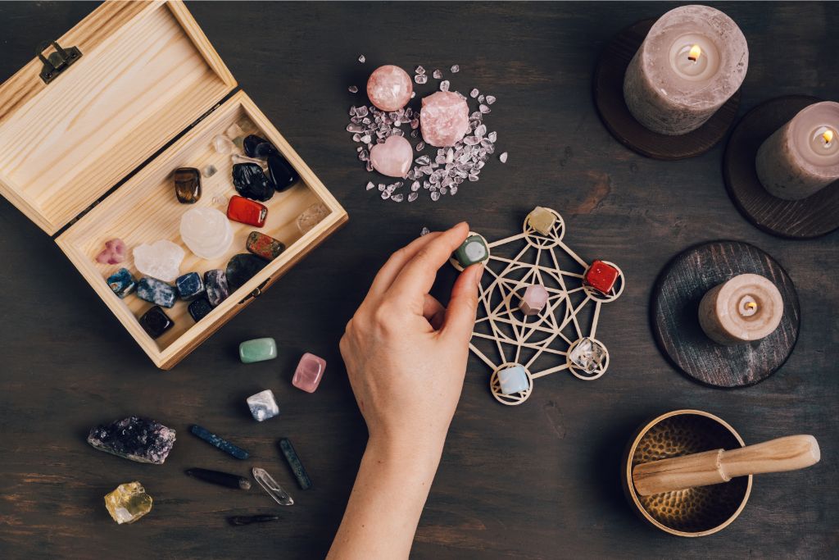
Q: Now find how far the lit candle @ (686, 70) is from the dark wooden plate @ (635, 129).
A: 0.057 meters.
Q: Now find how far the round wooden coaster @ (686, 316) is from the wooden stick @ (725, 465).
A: 0.126 meters.
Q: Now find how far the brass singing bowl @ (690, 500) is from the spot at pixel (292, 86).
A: 0.433 meters.
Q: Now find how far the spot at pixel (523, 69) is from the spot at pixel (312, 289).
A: 0.239 meters.
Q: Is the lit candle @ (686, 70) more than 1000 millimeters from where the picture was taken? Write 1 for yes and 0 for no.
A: 0
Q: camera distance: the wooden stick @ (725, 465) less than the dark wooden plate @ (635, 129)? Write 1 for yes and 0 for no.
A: 1
